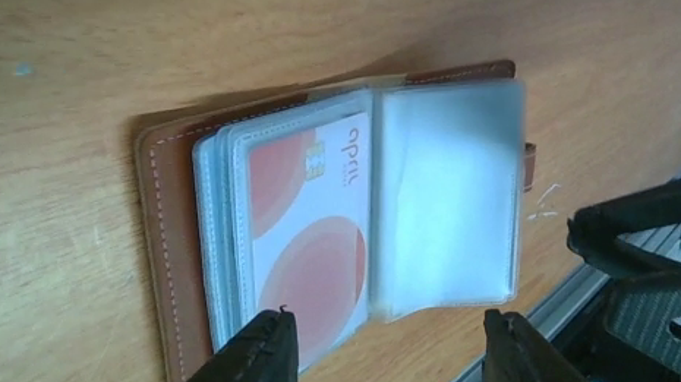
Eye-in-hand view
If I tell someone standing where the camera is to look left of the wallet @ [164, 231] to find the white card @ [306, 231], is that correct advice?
no

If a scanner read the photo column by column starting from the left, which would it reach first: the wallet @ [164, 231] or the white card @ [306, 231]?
the wallet

